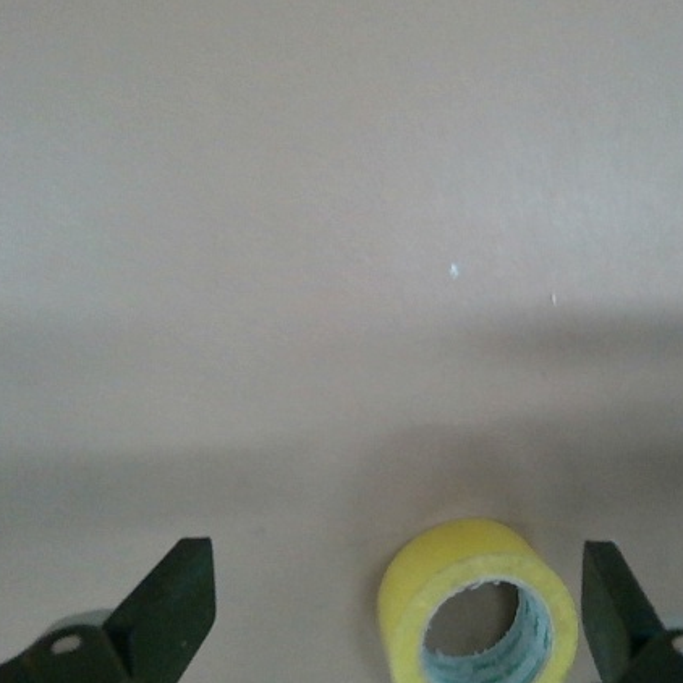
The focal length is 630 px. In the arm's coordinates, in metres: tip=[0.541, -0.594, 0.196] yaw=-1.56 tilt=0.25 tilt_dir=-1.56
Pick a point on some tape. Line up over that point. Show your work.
Tape: pixel (505, 682)
Going straight down, the gripper lands at: (334, 421)
Error right in the image ≈ 0.091 m
Error up in the image ≈ -0.155 m
Image right, in the arm's axes = (cos(yaw), sin(yaw)) = (cos(-1.56), sin(-1.56)) = (0.011, -1.000)
Image up, in the arm's axes = (-sin(yaw), cos(yaw)) = (1.000, 0.011)
Move = error right * image right + error up * image up = 0.091 * (0.011, -1.000) + (-0.155) * (1.000, 0.011) = (-0.154, -0.093) m
Target = tip + move = (0.541, -0.594) + (-0.154, -0.093) = (0.387, -0.687) m
Distance to move = sqrt((-0.154)^2 + (-0.093)^2) = 0.180 m
Lined up already (within 0.02 m)? 0.180 >= 0.02, so no
